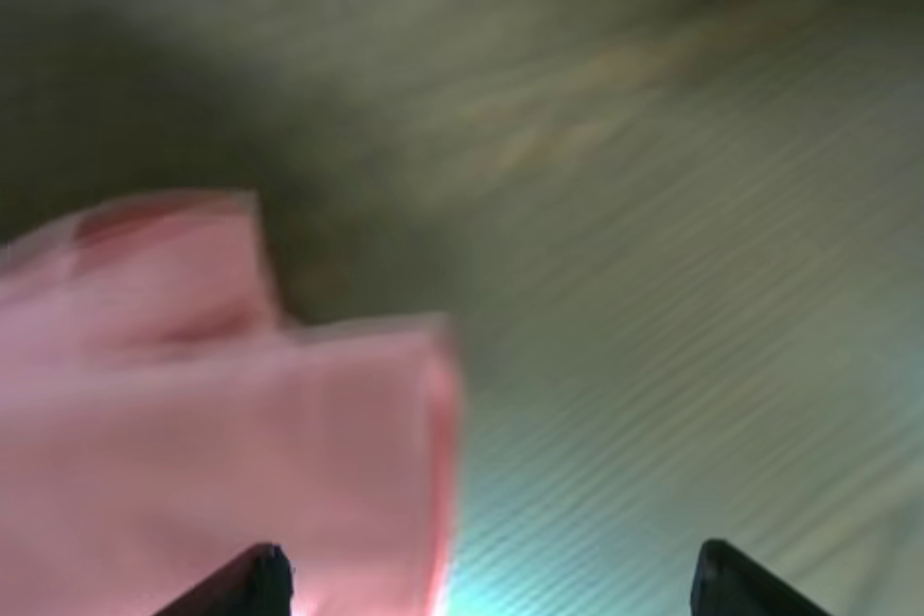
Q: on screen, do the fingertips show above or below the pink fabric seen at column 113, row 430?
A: Below.
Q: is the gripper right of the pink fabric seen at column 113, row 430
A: Yes.
